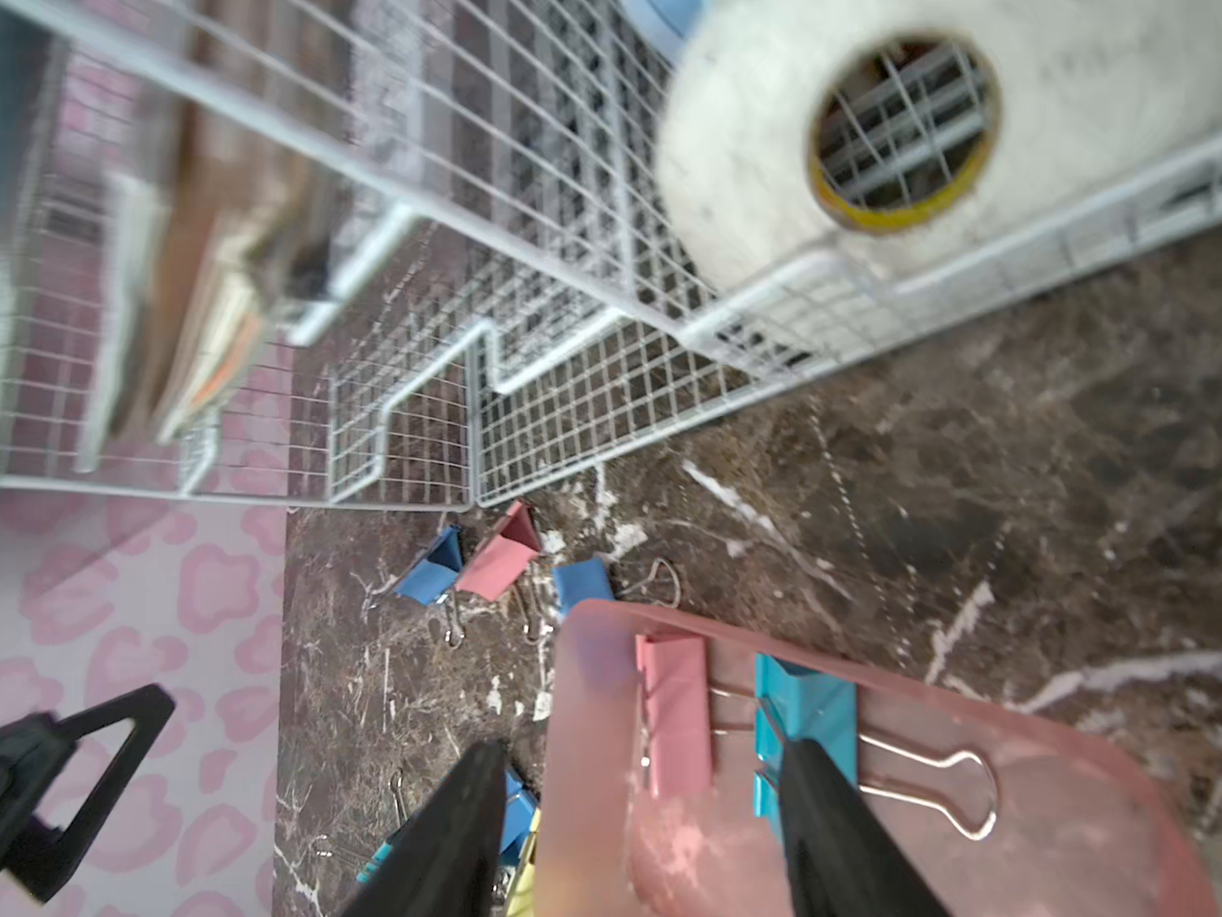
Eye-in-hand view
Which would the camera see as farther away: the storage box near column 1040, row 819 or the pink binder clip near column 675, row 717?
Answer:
The pink binder clip.
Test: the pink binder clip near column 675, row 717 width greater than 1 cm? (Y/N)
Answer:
Y.
